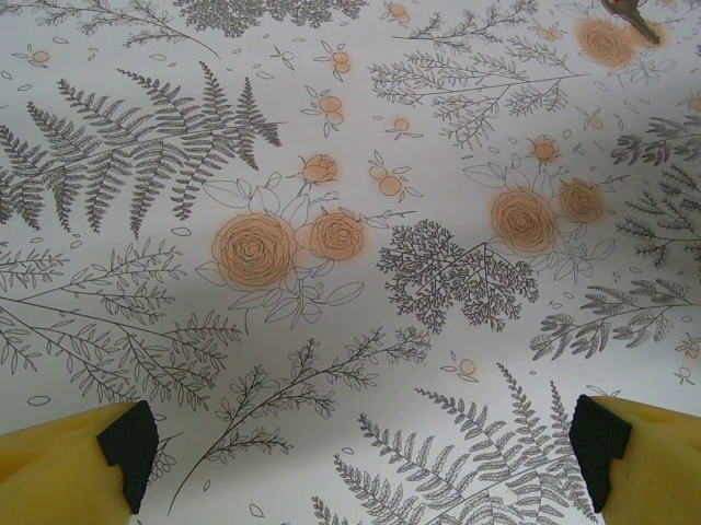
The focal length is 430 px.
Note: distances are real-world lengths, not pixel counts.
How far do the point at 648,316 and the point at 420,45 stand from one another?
21.2 cm

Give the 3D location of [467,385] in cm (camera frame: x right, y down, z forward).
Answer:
(5.3, 5.8, 20.1)

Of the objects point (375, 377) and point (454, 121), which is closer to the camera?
point (375, 377)

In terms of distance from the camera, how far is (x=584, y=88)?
0.285 metres

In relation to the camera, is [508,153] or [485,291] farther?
[508,153]

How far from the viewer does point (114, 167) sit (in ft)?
0.694

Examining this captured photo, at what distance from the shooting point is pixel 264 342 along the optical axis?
193mm

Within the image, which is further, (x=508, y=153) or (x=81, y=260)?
(x=508, y=153)

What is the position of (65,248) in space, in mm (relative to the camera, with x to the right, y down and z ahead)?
(-133, -7, 194)

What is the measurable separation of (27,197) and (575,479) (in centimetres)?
28.6

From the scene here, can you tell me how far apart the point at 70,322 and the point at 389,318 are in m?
0.142

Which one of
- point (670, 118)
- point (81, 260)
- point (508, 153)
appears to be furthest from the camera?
point (670, 118)

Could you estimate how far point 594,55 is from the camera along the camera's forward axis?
298 millimetres

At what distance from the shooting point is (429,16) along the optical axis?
0.286 m

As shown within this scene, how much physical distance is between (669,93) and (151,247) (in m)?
0.350

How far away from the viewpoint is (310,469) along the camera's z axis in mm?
178

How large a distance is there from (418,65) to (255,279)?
17.2cm

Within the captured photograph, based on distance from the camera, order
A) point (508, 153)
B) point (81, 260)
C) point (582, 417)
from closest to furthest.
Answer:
point (582, 417) < point (81, 260) < point (508, 153)

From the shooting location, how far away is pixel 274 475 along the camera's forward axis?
175 mm

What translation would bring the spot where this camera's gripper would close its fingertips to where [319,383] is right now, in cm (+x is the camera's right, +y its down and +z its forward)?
(-1.7, 1.9, 9.7)

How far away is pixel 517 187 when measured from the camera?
0.247 metres

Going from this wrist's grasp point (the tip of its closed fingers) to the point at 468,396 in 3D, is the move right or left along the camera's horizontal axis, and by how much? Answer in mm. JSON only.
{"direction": "right", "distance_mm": 52}

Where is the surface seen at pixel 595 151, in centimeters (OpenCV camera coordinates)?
(15.2, -7.0, 26.6)

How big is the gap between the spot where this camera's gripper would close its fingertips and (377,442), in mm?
102

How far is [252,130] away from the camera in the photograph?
0.232 meters

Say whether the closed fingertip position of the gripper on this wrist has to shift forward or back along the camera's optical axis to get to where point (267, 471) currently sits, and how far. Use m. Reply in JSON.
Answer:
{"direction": "forward", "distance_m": 0.081}

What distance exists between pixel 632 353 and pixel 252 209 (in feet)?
0.690
